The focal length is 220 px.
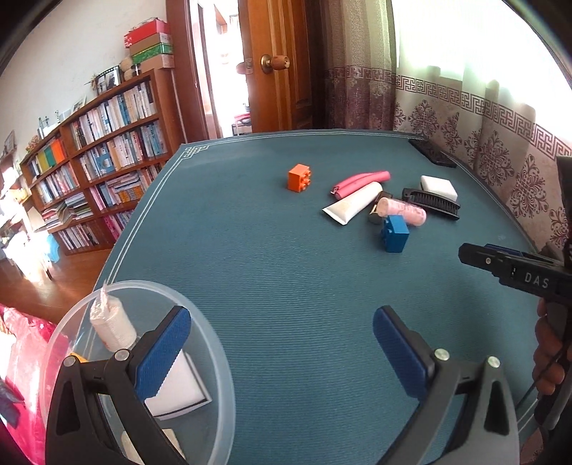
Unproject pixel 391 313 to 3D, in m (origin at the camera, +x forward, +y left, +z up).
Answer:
(0.095, -0.054, -0.034)

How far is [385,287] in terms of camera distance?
0.657ft

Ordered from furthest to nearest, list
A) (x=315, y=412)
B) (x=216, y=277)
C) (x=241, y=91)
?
1. (x=241, y=91)
2. (x=216, y=277)
3. (x=315, y=412)

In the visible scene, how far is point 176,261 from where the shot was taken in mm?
244

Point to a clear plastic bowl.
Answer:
(143,284)

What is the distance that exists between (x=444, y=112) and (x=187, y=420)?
0.828 m

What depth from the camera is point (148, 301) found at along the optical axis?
0.177 m

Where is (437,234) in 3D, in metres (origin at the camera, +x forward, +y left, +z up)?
(0.246, -0.212, 0.014)

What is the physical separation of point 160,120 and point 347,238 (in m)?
1.123

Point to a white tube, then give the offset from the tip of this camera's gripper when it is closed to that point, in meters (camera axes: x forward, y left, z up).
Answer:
(355,202), offset (0.145, -0.098, 0.091)

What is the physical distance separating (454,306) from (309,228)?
0.642 ft

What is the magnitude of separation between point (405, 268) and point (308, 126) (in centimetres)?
93.3

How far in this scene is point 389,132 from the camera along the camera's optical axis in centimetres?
55.5

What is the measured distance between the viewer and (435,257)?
22.0 cm

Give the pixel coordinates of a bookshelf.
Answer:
[97,161]

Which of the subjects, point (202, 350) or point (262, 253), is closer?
point (202, 350)

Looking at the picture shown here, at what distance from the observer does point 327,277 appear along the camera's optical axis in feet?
0.707

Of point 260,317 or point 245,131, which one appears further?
point 245,131

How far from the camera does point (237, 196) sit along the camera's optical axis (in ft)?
1.083

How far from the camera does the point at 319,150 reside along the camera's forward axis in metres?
0.442
